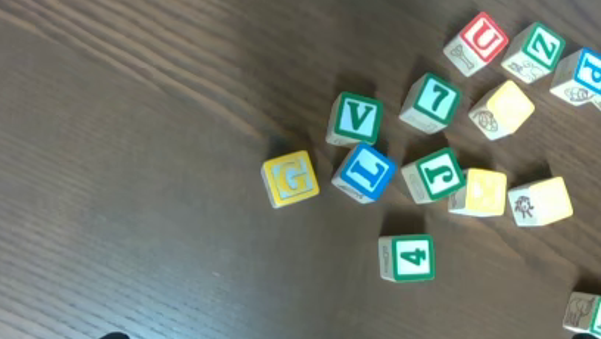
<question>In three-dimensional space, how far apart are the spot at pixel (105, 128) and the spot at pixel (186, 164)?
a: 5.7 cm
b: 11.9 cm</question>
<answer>a: 5.7 cm</answer>
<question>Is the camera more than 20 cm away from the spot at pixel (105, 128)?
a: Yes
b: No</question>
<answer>a: Yes</answer>
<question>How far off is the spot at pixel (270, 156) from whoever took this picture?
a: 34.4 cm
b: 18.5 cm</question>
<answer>a: 34.4 cm</answer>
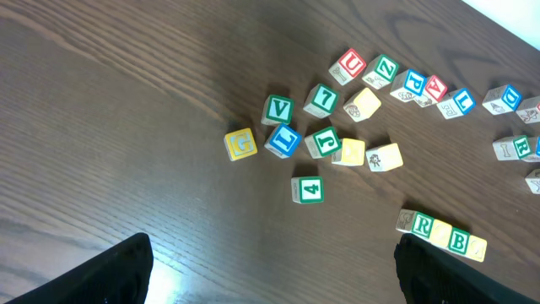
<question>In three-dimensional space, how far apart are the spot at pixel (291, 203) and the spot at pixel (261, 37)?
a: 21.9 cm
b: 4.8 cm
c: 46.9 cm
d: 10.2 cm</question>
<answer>a: 21.9 cm</answer>
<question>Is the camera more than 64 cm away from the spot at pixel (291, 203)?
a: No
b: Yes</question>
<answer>a: No</answer>
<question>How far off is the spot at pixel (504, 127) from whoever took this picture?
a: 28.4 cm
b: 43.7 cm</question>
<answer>b: 43.7 cm</answer>
